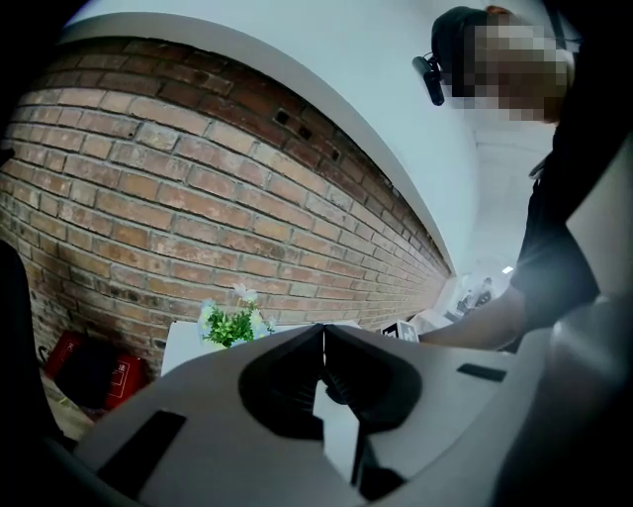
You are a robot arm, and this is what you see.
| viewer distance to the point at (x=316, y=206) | 45.7 cm |
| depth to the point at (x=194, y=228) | 30.1 cm |
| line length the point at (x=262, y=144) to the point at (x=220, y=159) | 11.3 cm |
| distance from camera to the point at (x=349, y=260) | 61.8 cm |
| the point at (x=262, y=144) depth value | 31.7 cm |
